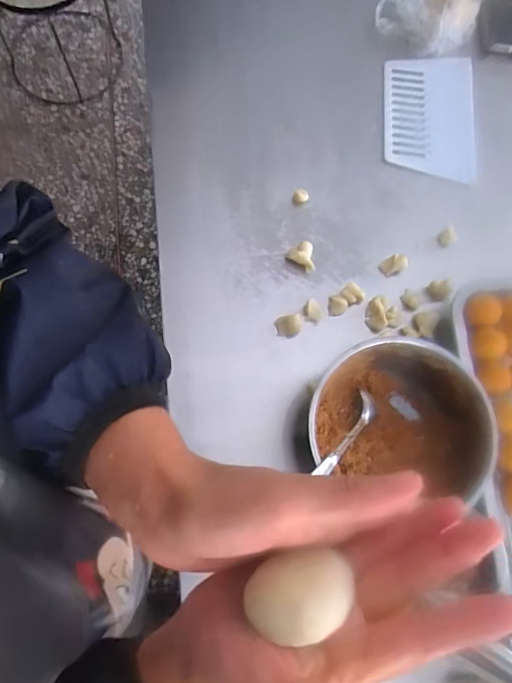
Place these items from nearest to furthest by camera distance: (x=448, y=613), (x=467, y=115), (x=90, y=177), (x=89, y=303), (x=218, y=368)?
(x=448, y=613)
(x=89, y=303)
(x=218, y=368)
(x=467, y=115)
(x=90, y=177)

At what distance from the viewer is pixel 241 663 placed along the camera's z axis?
198 millimetres

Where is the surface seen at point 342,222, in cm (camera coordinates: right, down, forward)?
(10.3, -14.2, 61.9)

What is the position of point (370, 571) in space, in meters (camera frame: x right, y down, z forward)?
(0.050, 0.101, 0.214)

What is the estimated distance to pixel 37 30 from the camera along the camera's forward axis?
1672mm

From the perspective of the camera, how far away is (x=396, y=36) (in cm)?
70.2

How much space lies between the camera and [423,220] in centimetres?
63.1

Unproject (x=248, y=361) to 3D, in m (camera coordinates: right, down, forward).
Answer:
(-0.009, 0.023, 0.562)

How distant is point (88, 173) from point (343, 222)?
1.13 meters

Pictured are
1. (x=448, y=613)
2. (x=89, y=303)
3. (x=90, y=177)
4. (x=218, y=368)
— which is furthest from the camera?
(x=90, y=177)

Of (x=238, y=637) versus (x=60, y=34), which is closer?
(x=238, y=637)

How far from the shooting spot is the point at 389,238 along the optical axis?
2.040 ft

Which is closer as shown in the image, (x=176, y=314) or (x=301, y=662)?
(x=301, y=662)

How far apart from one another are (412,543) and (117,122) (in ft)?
5.76

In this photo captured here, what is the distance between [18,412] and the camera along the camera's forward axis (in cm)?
20.3

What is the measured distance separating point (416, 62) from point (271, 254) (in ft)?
1.17

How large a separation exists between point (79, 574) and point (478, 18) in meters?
0.83

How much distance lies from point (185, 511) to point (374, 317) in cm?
42.9

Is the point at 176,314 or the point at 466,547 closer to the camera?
the point at 466,547

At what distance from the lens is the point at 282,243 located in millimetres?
601

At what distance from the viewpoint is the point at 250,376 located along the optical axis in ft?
1.83

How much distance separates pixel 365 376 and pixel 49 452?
0.40 metres

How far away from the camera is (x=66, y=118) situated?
159.7cm
